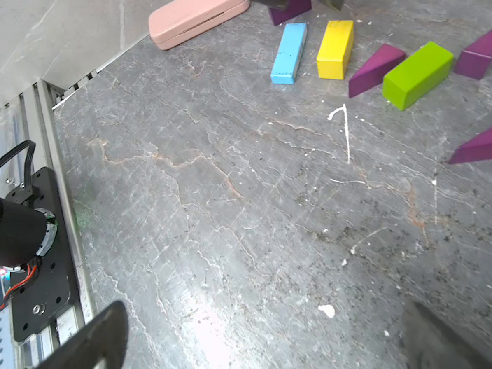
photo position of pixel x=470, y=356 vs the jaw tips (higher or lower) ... lower
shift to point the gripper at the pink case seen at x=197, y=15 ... 11.5cm to the left, then 7.8cm up
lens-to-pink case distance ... 41.9cm
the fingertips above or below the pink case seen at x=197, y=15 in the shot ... below
